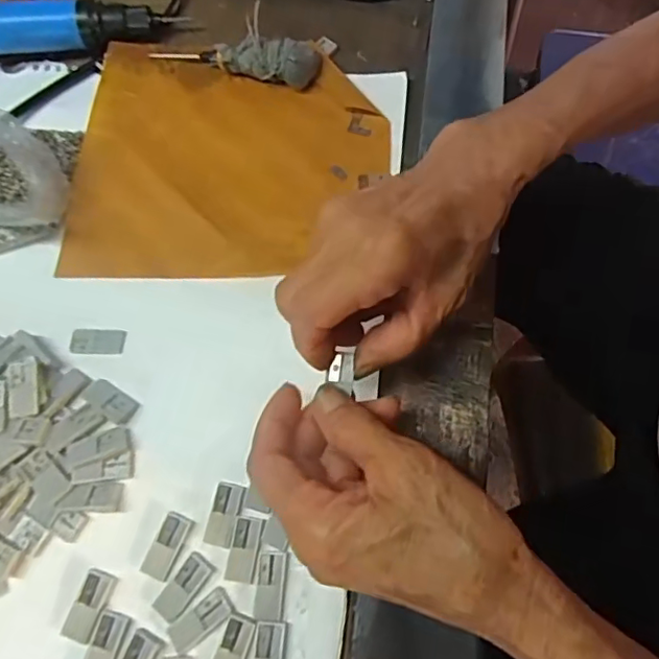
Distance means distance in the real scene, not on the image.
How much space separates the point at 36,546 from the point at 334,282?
0.660ft

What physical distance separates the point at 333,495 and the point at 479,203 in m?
0.130

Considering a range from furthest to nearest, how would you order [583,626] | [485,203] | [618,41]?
[618,41], [485,203], [583,626]

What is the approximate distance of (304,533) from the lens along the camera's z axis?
222 mm

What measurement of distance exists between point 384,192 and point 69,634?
0.244 m

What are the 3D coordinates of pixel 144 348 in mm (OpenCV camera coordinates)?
(-101, 8, 338)

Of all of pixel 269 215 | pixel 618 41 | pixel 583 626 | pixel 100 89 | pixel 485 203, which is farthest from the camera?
pixel 100 89

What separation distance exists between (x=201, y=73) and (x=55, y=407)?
0.236m

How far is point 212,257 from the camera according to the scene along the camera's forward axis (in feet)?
1.147

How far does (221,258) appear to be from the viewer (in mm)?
349

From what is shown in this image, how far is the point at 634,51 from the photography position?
0.279 m

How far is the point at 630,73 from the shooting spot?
0.896 ft

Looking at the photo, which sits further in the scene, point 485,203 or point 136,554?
point 136,554

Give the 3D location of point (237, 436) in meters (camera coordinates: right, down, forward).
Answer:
(-0.046, 0.052, 0.315)

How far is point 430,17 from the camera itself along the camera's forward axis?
397 mm

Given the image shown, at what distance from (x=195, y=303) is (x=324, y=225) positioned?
0.421ft

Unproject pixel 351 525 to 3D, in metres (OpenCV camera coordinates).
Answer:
(0.008, 0.067, 0.216)

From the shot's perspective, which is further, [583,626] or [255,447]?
[255,447]

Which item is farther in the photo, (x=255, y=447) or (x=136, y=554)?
(x=136, y=554)

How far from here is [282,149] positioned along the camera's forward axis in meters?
0.371

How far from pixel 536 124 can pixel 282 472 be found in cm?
18.7

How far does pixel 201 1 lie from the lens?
42.4cm

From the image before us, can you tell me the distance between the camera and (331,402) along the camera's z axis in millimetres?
255
